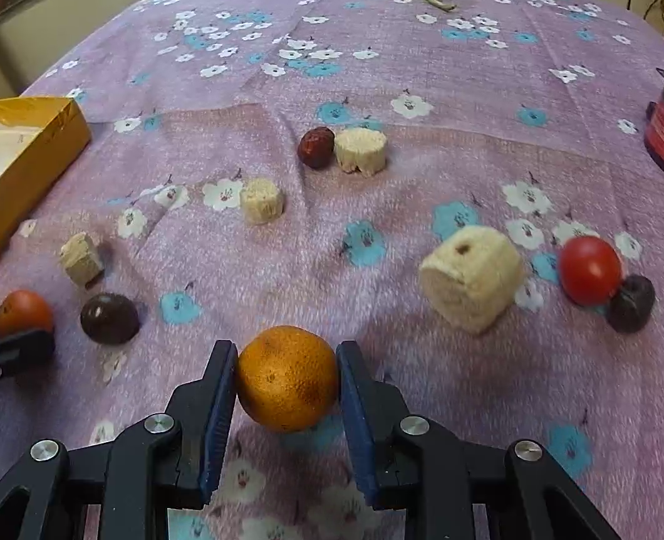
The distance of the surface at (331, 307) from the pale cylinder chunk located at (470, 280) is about six centimetres.
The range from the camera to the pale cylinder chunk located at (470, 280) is thirteen centimetres.
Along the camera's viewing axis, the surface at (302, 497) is twelve centimetres out.
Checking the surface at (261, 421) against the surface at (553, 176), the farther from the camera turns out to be the surface at (553, 176).
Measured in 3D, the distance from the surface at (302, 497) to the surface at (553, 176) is twenty centimetres.
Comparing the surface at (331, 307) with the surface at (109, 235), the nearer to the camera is the surface at (331, 307).
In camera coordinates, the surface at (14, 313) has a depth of fourteen centimetres.
